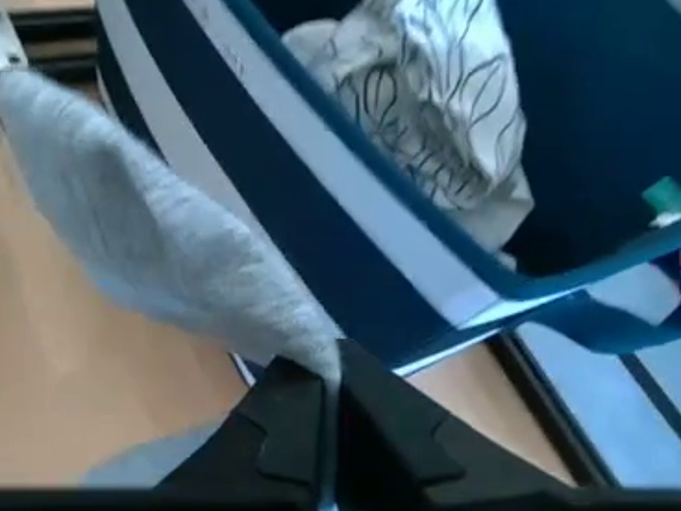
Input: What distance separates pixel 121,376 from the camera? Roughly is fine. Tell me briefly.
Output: 0.39 metres or so.
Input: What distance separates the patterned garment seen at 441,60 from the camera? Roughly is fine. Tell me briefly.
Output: 0.35 metres or so.
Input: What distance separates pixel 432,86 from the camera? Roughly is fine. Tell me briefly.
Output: 0.35 metres or so.
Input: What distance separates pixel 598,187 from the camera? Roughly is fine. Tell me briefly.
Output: 0.43 metres or so.
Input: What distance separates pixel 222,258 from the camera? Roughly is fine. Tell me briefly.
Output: 0.11 metres or so.
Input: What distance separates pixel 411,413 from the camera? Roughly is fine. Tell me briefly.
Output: 0.08 metres or so.
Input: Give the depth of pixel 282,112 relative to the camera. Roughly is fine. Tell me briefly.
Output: Maybe 0.25 metres.
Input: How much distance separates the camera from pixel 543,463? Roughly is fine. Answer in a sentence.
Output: The camera is 0.51 metres from pixel 543,463.
